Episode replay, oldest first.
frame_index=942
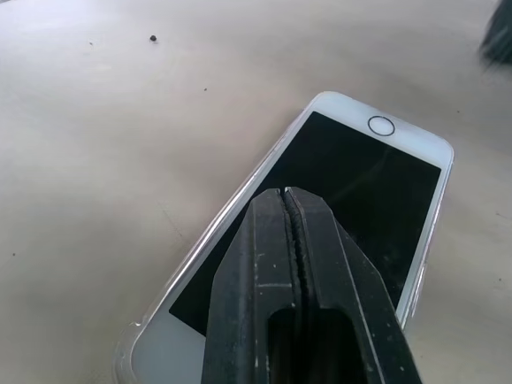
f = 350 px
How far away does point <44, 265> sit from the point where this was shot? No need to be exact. 10 centimeters
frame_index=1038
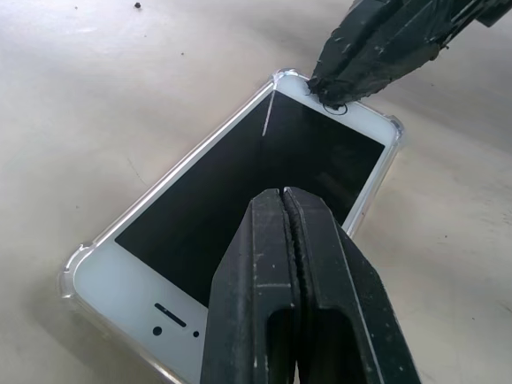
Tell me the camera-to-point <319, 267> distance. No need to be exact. 6 centimeters
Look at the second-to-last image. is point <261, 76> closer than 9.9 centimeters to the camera no
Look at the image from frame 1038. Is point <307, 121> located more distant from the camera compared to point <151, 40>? no
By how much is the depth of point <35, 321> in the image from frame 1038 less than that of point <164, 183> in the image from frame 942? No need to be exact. 3 centimeters
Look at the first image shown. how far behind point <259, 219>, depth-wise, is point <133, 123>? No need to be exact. 6 centimeters
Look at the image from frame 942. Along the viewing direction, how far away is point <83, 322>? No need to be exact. 9 centimeters
